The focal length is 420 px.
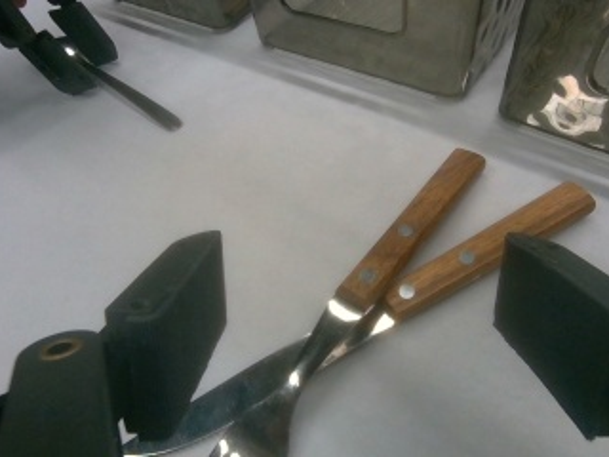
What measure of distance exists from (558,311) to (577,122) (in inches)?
5.74

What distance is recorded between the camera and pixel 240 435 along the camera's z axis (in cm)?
14.0

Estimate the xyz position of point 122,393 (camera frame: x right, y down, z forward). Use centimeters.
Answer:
(-2.9, 2.6, 6.7)

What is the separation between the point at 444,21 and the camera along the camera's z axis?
7.55 inches

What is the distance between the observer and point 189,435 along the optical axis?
14.3cm

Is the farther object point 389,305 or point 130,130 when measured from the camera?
point 130,130

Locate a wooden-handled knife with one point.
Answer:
(501, 237)

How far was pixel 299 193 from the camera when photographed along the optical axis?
0.204m

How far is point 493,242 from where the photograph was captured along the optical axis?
157 mm

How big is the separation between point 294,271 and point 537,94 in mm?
138

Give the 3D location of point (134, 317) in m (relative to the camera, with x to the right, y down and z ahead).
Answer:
(-0.026, 0.014, 0.065)

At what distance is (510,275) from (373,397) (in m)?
0.074

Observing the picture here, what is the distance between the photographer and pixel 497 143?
0.661ft

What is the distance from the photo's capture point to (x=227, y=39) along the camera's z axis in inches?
11.99

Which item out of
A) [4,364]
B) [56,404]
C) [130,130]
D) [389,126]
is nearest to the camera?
[56,404]

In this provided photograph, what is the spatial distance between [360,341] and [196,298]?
8.6 cm

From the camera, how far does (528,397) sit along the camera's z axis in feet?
0.440

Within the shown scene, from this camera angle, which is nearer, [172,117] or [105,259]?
[105,259]

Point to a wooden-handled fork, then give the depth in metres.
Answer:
(415, 219), 0.164 metres
